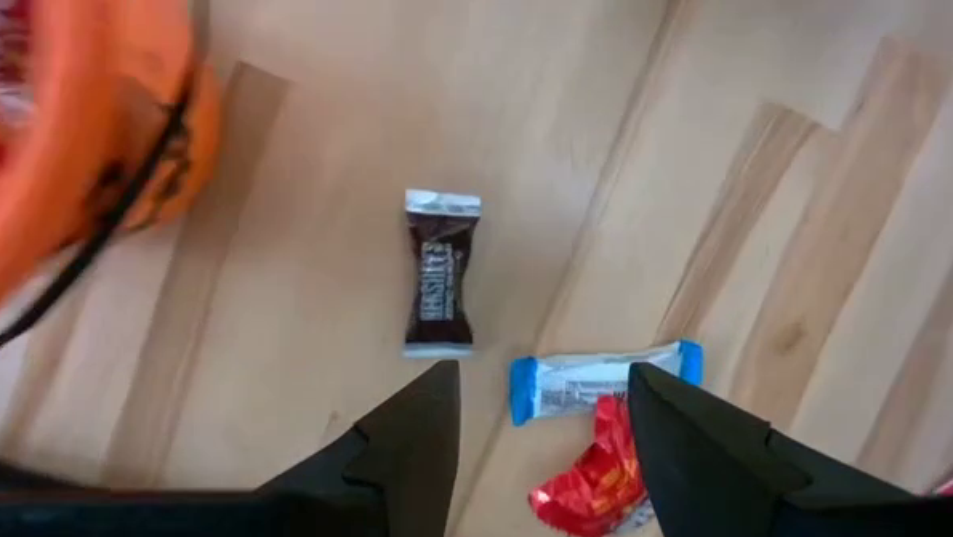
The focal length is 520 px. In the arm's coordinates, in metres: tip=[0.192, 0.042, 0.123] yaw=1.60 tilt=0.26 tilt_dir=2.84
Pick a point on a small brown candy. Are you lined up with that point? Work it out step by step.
Small brown candy: at (439, 289)
Going straight down, the gripper lands at: (497, 305)
Offset right in the image ≈ -0.026 m
Offset up in the image ≈ 0.010 m
Image right, in the arm's axes = (cos(yaw), sin(yaw)) = (cos(1.60), sin(1.60)) = (-0.029, 1.000)
Image up, in the arm's axes = (-sin(yaw), cos(yaw)) = (-1.000, -0.029)
Move = offset right × image right + offset up × image up = -0.026 × (-0.029, 1.000) + 0.010 × (-1.000, -0.029) = (-0.009, -0.026) m
Target = tip + move = (0.192, 0.042) + (-0.009, -0.026) = (0.183, 0.016) m
Distance to move = √((-0.009)² + (-0.026)²) = 0.028 m
Lined up (within 0.02 m)? 0.028 ≥ 0.02, so no
